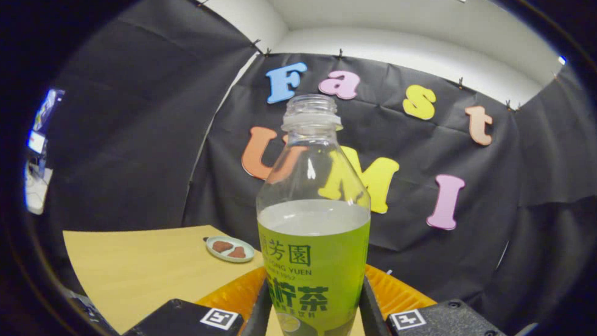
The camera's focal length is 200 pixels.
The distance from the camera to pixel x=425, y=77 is 87.0 cm.
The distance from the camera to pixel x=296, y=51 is 120.5 cm.
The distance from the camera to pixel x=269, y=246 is 9.2 cm.
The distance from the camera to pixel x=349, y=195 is 9.3 cm.
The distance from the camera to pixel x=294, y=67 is 114.8 cm.
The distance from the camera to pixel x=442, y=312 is 4.3 cm.
